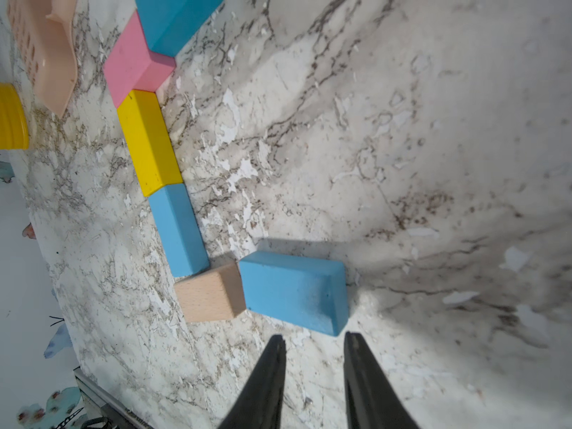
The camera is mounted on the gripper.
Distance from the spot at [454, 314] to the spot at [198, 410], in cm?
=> 26.1 cm
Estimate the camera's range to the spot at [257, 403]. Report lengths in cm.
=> 6.5 cm
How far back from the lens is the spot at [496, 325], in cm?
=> 7.8 cm
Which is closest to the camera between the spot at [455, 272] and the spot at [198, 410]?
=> the spot at [455, 272]
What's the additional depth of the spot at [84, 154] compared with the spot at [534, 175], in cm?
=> 21.7 cm
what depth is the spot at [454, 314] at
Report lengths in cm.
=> 8.6 cm
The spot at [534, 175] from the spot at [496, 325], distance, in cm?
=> 4.9 cm
